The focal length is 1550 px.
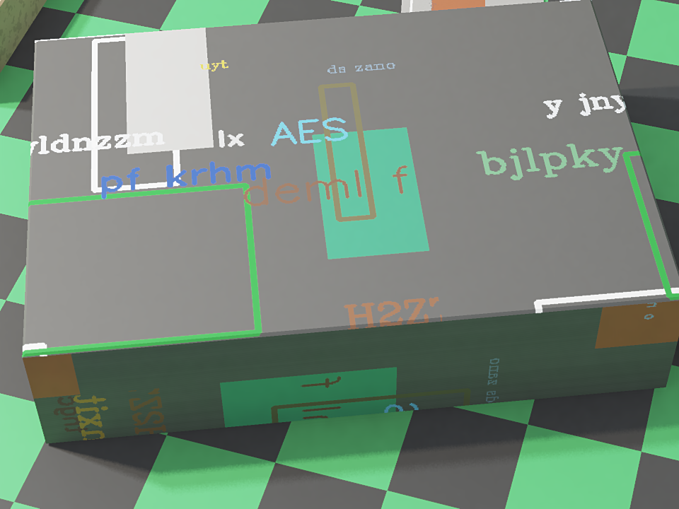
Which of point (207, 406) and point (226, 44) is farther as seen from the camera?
point (226, 44)

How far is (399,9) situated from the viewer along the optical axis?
0.589 meters

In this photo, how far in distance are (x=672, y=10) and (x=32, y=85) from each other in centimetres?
24.2

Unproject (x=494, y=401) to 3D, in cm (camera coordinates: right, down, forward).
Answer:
(4.7, 4.5, 46.8)

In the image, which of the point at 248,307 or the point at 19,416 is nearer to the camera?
the point at 248,307

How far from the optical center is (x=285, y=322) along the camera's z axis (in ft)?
1.427

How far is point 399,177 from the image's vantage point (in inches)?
18.54

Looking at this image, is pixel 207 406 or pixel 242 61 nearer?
pixel 207 406

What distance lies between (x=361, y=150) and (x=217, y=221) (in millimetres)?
52

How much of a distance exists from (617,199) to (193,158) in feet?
0.426

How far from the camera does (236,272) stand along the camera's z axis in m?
0.447

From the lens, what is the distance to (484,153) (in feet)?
1.566

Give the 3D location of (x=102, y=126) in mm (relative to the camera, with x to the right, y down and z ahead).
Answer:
(-75, -40, 487)

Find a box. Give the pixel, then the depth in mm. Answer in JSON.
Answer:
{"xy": [337, 222], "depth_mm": 459}

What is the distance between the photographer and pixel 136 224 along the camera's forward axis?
0.460 meters

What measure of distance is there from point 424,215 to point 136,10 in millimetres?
185

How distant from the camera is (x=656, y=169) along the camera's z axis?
533mm

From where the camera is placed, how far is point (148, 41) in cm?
51.3
